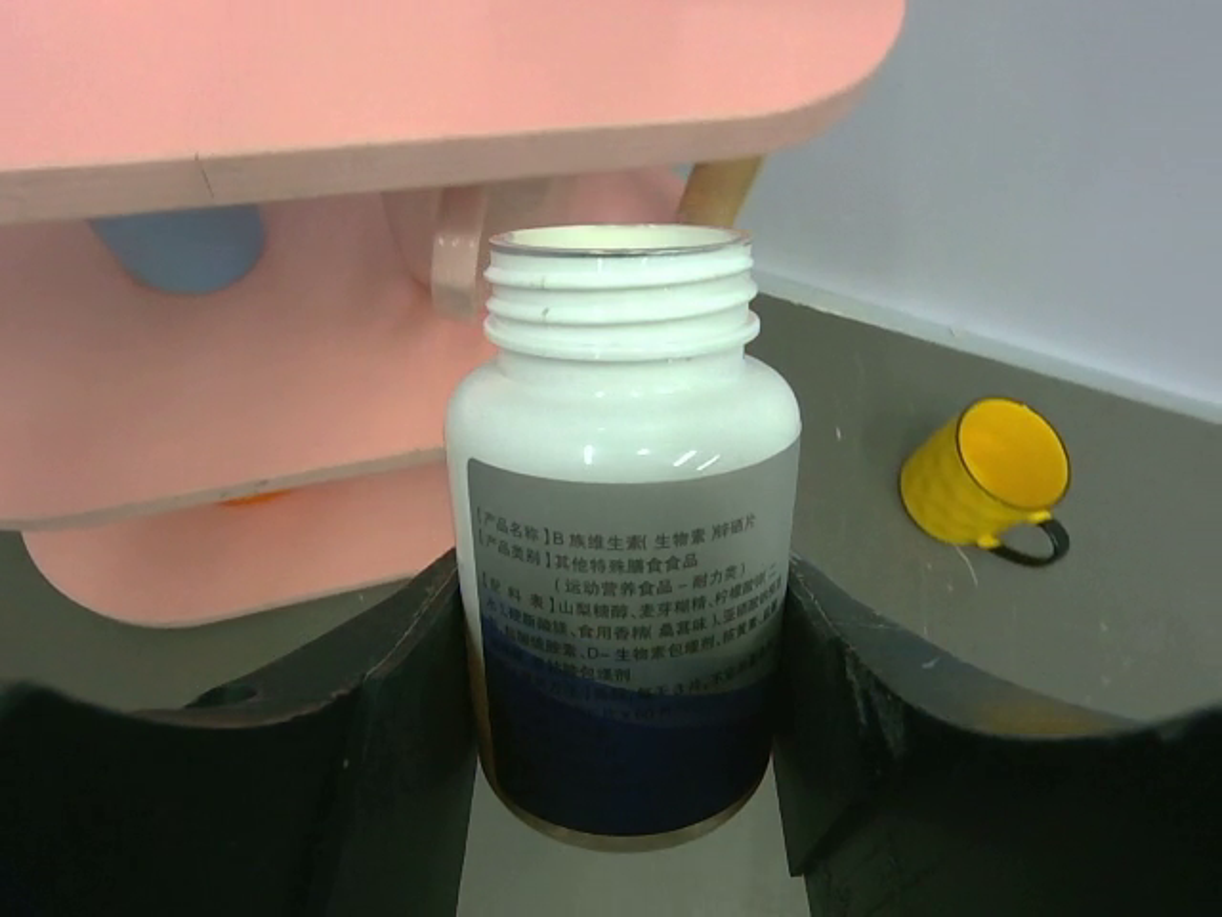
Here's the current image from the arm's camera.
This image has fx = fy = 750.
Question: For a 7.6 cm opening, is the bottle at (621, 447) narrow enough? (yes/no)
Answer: yes

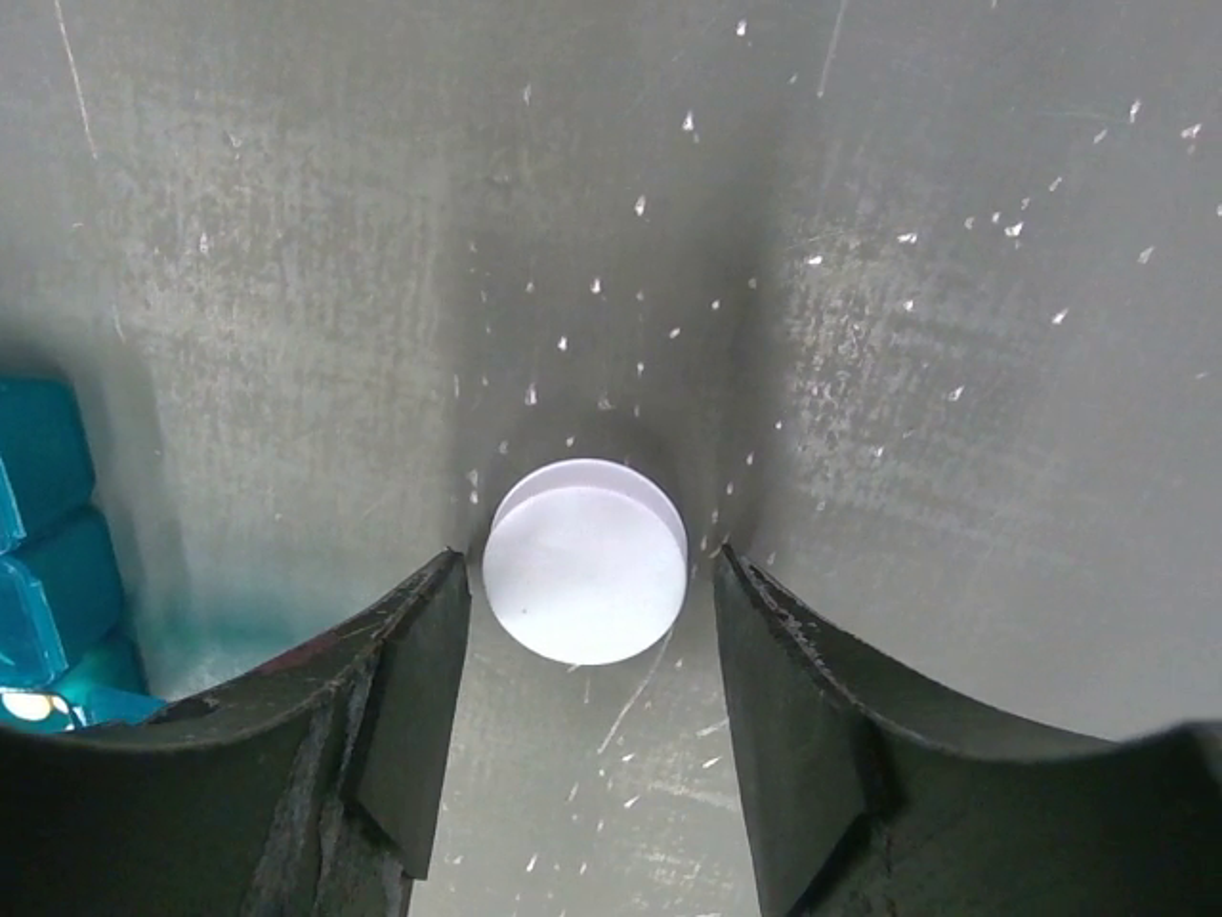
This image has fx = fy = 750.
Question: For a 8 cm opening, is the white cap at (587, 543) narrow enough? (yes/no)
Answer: yes

